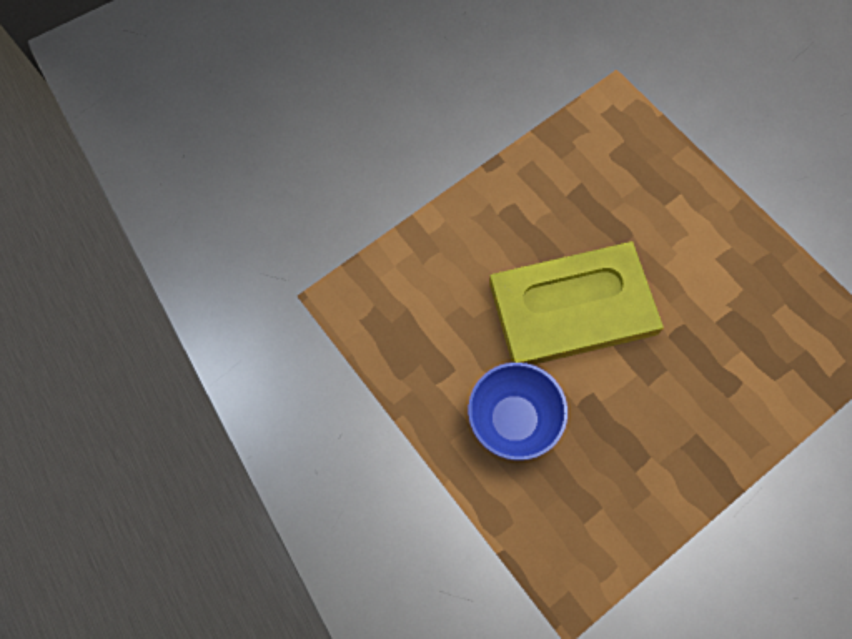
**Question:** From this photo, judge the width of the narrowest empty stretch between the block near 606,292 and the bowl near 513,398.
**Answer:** 0.9 cm

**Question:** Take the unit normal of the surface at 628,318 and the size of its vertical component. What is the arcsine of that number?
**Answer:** 90°

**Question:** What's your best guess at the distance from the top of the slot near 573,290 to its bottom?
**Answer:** 1.0 cm

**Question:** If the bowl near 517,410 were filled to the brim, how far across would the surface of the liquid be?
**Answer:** 7.8 cm

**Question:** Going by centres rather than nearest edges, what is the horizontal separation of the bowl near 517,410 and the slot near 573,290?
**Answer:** 12.7 cm

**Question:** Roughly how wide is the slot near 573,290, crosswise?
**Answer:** 2.9 cm

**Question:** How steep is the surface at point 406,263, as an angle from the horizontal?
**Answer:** 0°

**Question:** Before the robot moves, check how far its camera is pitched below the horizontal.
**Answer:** 71°

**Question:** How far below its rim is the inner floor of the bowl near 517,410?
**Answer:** 3.3 cm

